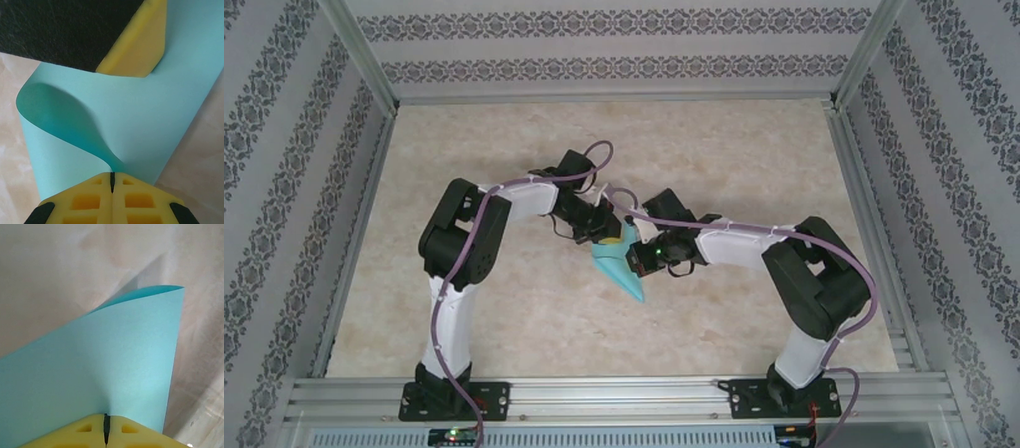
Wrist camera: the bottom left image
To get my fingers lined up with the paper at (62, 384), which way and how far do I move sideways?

left by 1.2 cm

